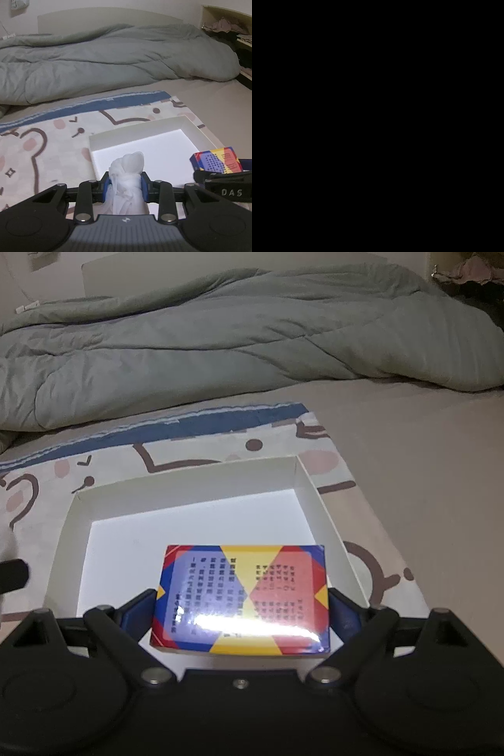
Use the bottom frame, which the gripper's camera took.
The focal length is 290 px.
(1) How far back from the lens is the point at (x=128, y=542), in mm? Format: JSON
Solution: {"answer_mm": 309}
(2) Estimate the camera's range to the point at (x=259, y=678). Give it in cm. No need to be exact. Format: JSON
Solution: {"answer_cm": 5}
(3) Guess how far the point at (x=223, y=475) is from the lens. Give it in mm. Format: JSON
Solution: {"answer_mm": 332}
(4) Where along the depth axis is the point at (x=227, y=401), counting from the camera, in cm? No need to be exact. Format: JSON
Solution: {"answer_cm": 55}
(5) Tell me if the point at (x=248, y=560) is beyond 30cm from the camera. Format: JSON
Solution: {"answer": false}
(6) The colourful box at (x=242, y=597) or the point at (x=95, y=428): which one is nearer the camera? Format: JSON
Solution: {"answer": "colourful box at (x=242, y=597)"}
